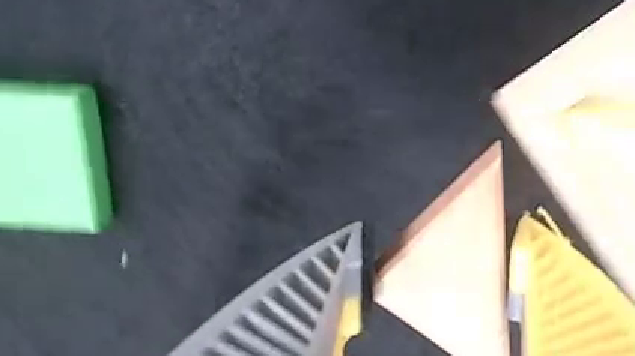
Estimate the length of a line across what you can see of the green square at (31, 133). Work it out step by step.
Actual size ≈ 3.6 cm
Endpoints: (31, 81), (31, 230)
Apparent size = 230 - 81 = 149 px
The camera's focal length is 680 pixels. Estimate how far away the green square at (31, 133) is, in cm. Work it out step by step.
Depth = focal length · actual size / apparent size = 680 · 3.6 / 149 = 16.4 cm
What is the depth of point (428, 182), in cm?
16.5
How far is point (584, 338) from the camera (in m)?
0.098
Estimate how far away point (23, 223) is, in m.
0.165
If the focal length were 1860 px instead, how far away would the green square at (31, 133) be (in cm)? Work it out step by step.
Depth = focal length · actual size / apparent size = 1860 · 3.6 / 149 = 44.9 cm
